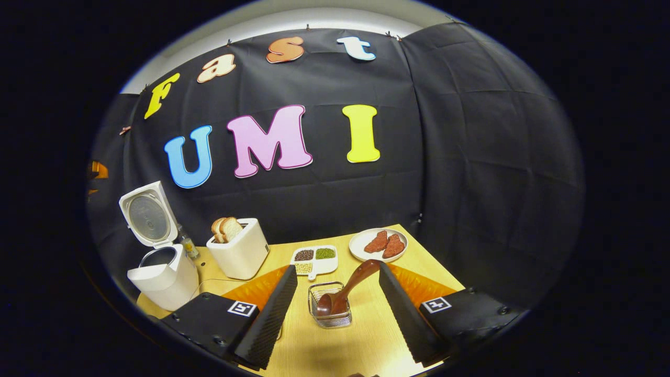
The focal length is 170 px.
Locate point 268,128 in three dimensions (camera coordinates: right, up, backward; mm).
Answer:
(-290, 318, -639)

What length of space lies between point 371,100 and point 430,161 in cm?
47.6

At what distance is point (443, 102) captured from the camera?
610mm

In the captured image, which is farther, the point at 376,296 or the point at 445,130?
the point at 445,130

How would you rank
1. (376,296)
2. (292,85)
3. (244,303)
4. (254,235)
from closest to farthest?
1. (244,303)
2. (376,296)
3. (254,235)
4. (292,85)

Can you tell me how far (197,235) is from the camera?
2.141 ft

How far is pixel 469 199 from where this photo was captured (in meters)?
0.613

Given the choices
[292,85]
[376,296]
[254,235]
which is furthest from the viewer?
[292,85]

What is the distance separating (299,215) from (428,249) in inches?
32.23

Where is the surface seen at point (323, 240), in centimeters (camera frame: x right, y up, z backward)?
(-4.9, -22.2, -67.2)

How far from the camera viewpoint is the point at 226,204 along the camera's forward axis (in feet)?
2.208

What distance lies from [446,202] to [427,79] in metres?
0.797

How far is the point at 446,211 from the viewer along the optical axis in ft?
2.487

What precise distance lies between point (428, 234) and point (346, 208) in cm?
56.1

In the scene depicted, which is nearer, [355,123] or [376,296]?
[376,296]

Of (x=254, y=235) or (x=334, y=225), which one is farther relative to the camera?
(x=334, y=225)

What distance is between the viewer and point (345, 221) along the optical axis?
82.2cm

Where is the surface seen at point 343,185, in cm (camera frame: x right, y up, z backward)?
(3.7, 3.8, -77.4)

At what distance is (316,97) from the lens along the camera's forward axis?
0.648 meters

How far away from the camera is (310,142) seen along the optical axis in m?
0.693

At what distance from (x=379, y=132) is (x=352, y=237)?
0.561m

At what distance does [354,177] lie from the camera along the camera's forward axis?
77.5 cm

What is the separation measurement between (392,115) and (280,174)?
0.642 meters
